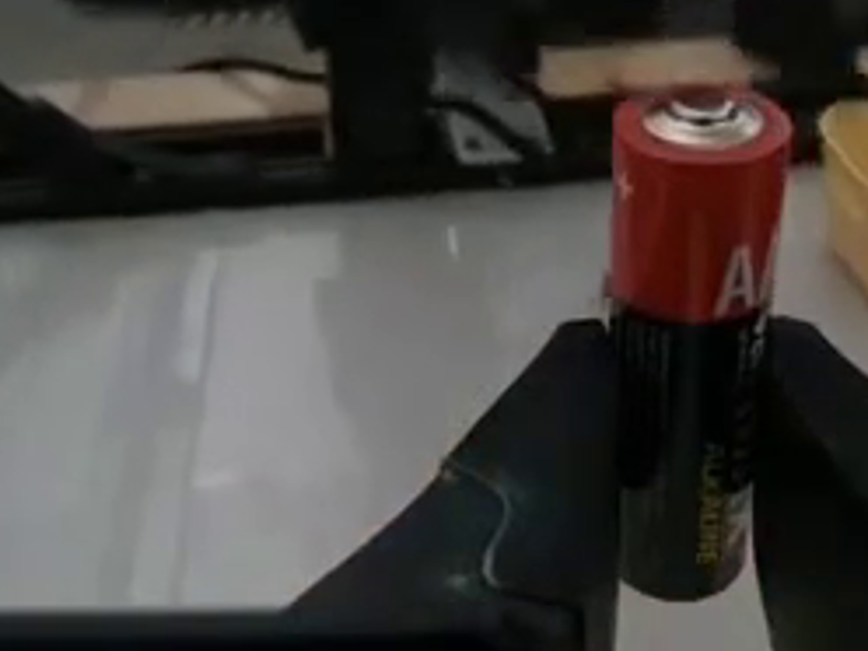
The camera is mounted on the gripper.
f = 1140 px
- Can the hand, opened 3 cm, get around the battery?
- yes
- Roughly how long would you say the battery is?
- 5 cm
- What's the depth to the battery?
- 9 cm
